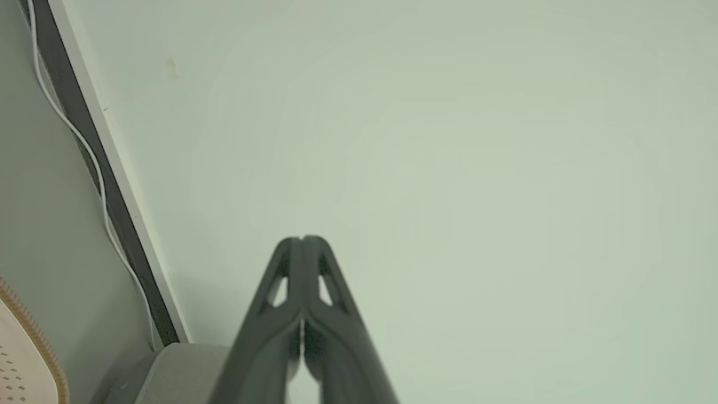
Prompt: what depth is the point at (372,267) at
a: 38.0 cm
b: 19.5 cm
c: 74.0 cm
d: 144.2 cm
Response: c

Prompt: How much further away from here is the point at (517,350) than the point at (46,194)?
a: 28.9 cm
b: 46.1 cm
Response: a

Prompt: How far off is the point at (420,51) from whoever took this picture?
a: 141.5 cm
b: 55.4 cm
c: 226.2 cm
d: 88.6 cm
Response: b

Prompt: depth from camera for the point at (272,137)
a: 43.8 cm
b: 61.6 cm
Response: b

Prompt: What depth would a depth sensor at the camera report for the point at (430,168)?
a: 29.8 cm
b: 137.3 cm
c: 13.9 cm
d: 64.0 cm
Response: d

